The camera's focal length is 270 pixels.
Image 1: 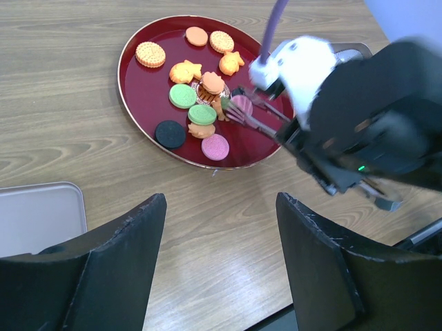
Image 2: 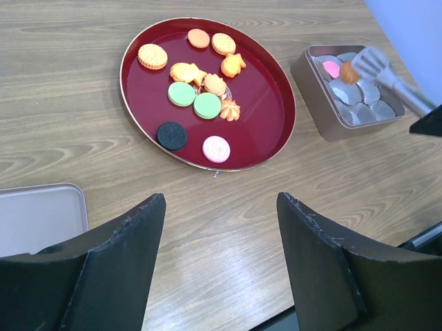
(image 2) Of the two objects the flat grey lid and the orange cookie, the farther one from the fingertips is the orange cookie.
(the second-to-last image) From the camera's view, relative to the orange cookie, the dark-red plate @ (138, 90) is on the left.
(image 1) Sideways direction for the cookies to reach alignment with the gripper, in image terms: right.
